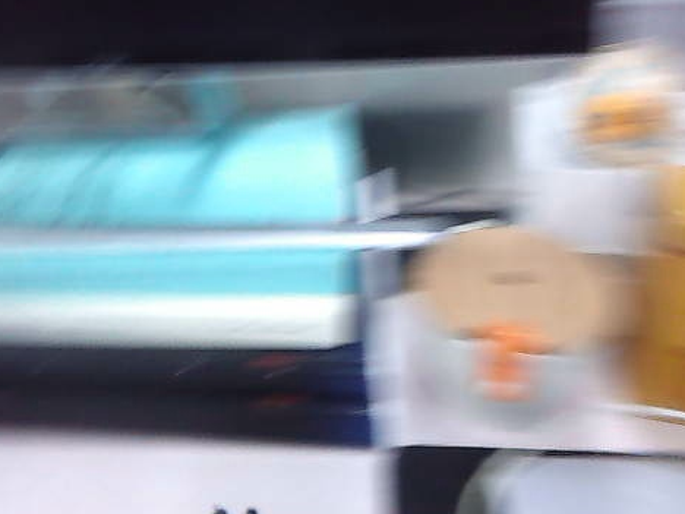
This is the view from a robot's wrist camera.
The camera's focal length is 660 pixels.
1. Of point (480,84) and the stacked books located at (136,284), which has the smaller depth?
The stacked books located at (136,284).
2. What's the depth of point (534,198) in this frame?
0.401 m.
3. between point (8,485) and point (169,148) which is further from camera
Point (169,148).
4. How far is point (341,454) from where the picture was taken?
0.370 m.
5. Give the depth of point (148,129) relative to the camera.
0.496 m.
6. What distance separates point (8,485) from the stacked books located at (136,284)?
0.129 m.
